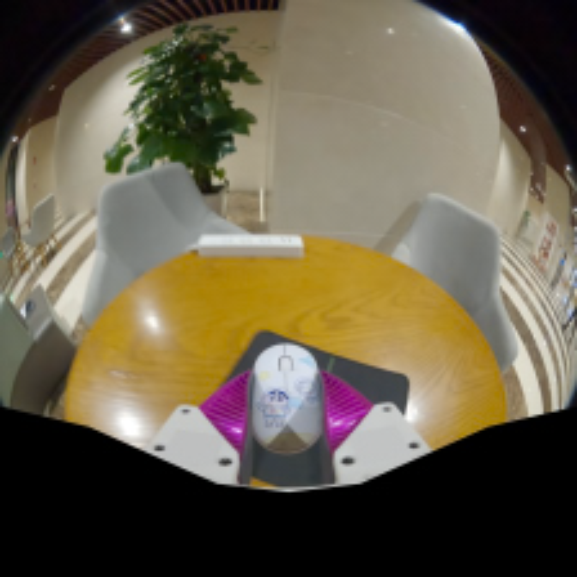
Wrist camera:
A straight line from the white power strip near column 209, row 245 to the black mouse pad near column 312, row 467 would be 453 millimeters long.
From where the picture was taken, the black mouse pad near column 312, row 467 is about 190 millimeters away.
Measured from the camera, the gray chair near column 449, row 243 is 828 millimeters away.
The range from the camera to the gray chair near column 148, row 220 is 849 millimeters.
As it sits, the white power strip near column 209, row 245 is 31 millimeters tall.
